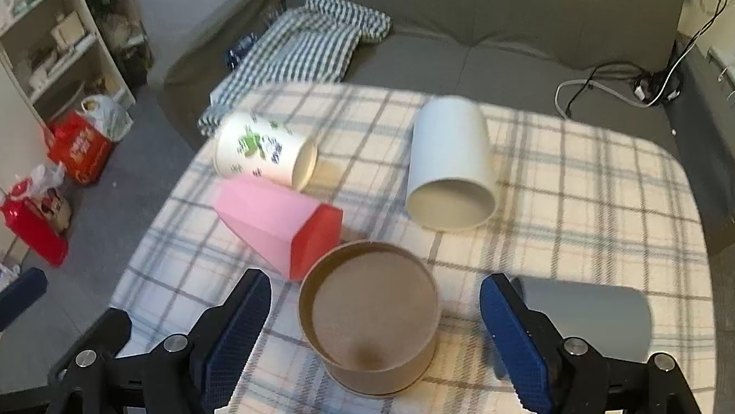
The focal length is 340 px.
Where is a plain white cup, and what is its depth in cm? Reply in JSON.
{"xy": [450, 162], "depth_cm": 24.1}
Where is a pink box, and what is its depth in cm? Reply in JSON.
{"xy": [280, 221], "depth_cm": 22.9}
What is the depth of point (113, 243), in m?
0.908
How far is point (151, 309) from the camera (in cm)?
24.7
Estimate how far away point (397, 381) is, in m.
0.169
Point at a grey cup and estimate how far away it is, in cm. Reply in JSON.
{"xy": [591, 320], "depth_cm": 15.9}
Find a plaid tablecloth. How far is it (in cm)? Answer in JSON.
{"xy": [587, 200], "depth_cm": 28.6}
